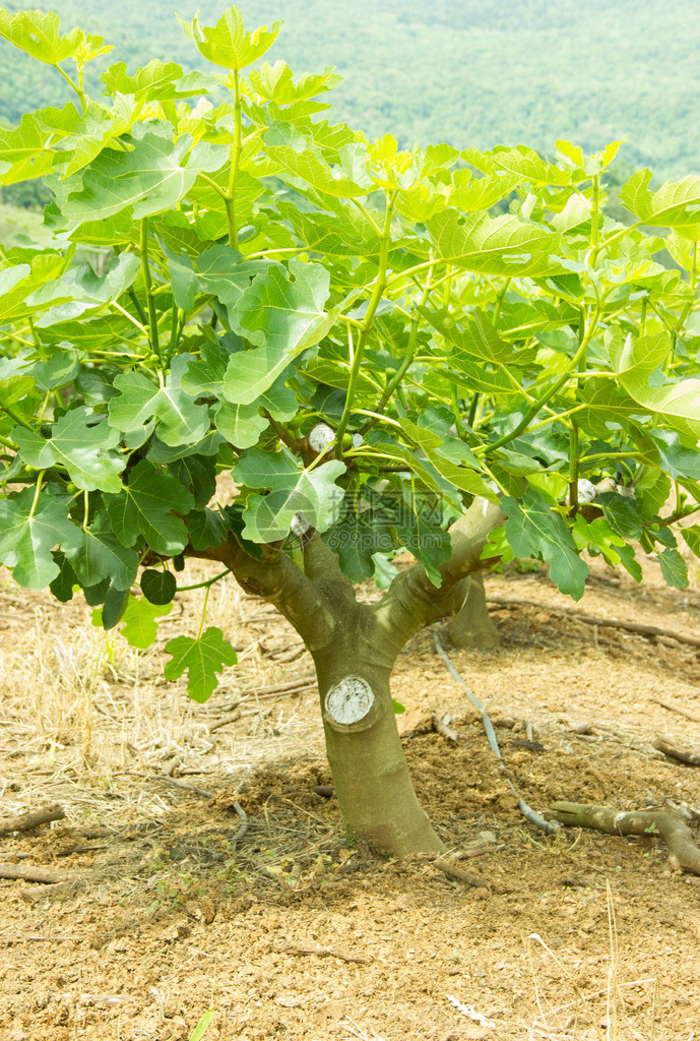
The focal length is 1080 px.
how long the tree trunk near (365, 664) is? Somewhere around 58 centimeters.
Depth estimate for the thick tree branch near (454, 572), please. It's about 173 centimeters away.
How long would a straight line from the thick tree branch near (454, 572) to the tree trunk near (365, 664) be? I'd say 30 centimeters.
